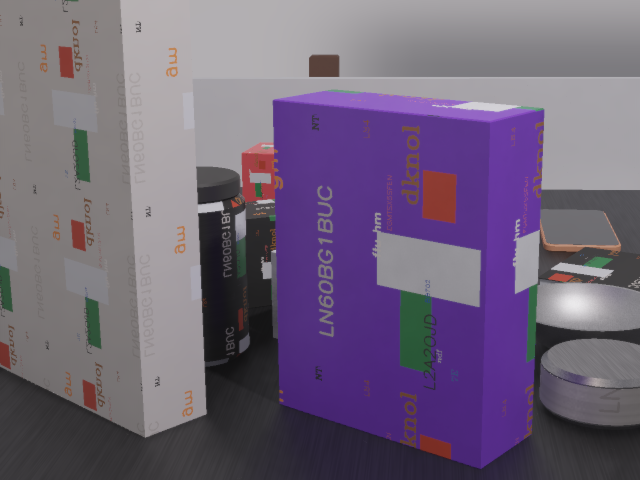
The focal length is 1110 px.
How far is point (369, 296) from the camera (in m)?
0.696
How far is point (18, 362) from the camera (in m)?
0.821
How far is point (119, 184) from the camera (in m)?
0.683
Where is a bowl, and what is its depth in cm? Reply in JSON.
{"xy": [586, 313], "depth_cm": 91.2}
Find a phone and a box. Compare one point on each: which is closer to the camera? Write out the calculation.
Phone: pixel (576, 230), depth ≈ 119.1 cm
Box: pixel (409, 266), depth ≈ 67.1 cm
Depths: 67.1 < 119.1
Closer: box
